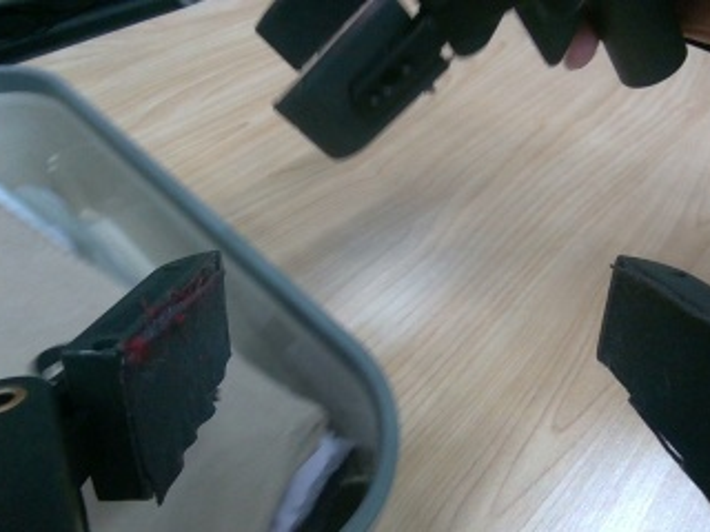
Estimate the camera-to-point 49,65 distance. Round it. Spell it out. Forty centimetres.
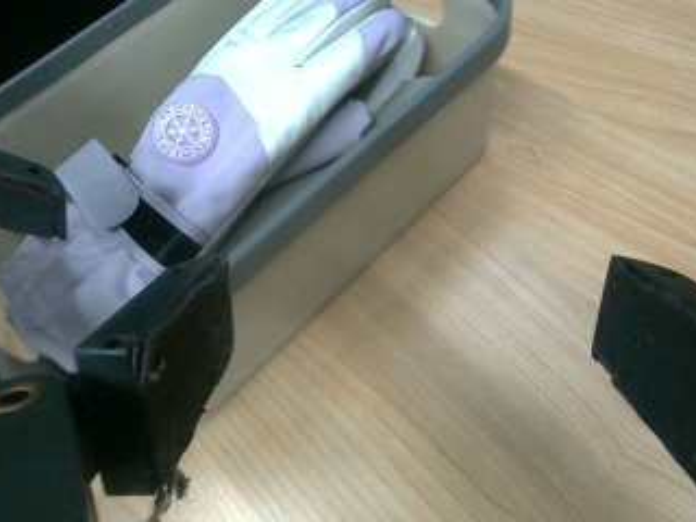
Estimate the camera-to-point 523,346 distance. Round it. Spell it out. Twenty-two centimetres.
